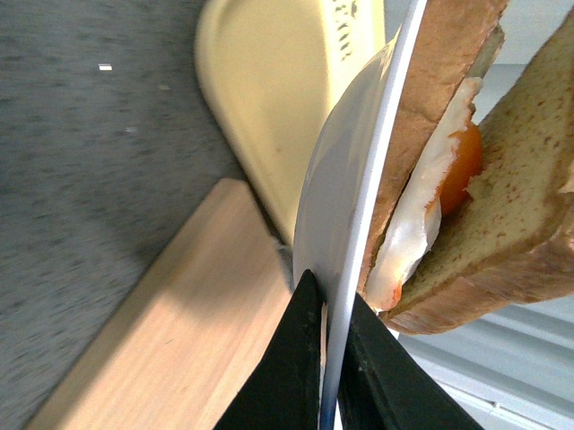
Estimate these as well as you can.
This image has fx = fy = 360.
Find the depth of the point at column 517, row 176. It's roughly 105 mm from the lens.
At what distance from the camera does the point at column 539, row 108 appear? Its depth is about 109 mm.
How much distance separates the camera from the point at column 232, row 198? Close to 188 mm.
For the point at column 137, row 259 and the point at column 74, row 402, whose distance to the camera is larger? The point at column 137, row 259 is the farther one.
